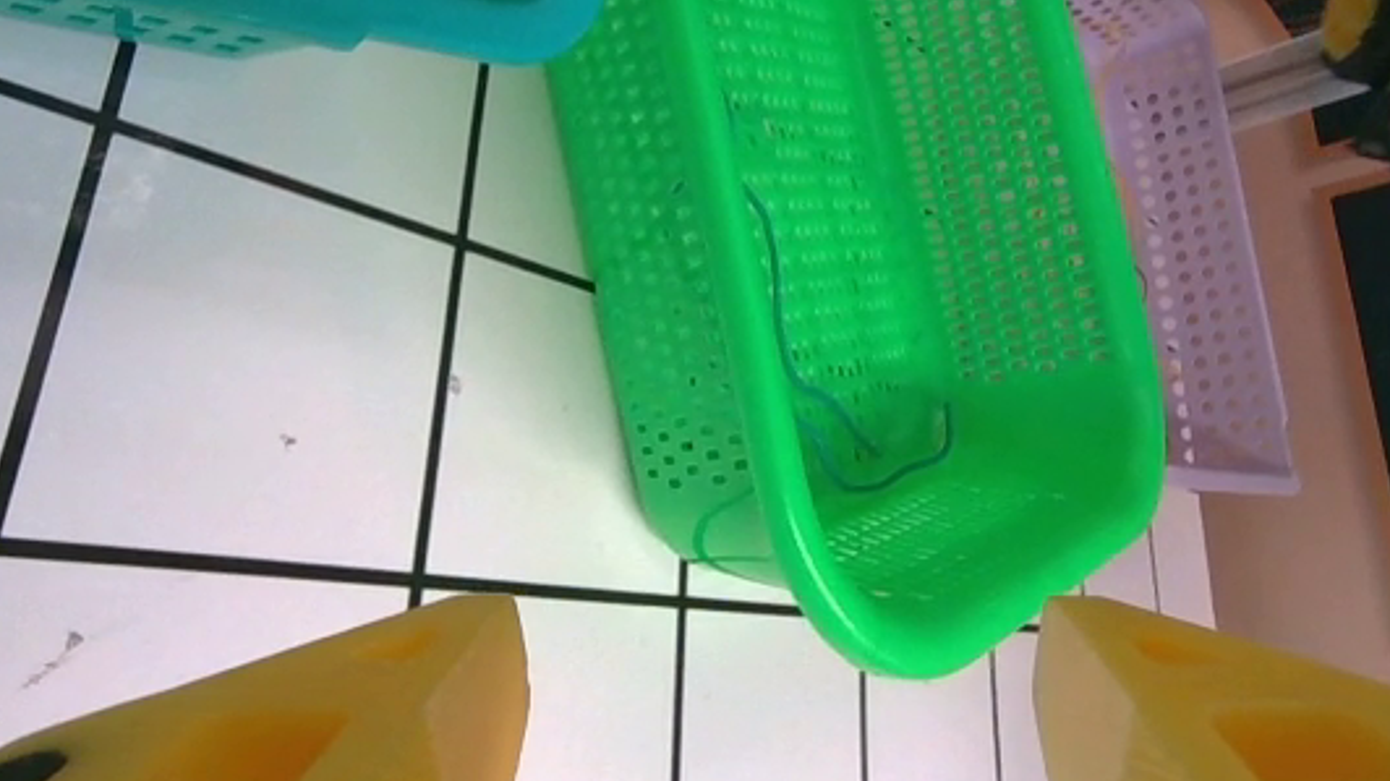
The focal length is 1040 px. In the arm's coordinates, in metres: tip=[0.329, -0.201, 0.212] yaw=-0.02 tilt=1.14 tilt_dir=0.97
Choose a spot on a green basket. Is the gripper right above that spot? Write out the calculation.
Green basket: at (1033, 291)
Going straight down, the gripper lands at: (44, 674)
Gap right in the image ≈ 0.335 m
Gap up in the image ≈ 0.171 m
Image right, in the arm's axes = (cos(yaw), sin(yaw)) = (cos(-0.02), sin(-0.02)) = (1.000, -0.020)
Image up, in the arm's axes = (-sin(yaw), cos(yaw)) = (0.020, 1.000)
Move = gap right × image right + gap up × image up = 0.335 × (1.000, -0.020) + 0.171 × (0.020, 1.000) = (0.338, 0.164) m
New position = tip + move = (0.329, -0.201) + (0.338, 0.164) = (0.667, -0.037) m
Length of the move = √(0.338² + 0.164²) = 0.376 m
Lined up (within 0.02 m)? 0.376 ≥ 0.02, so no
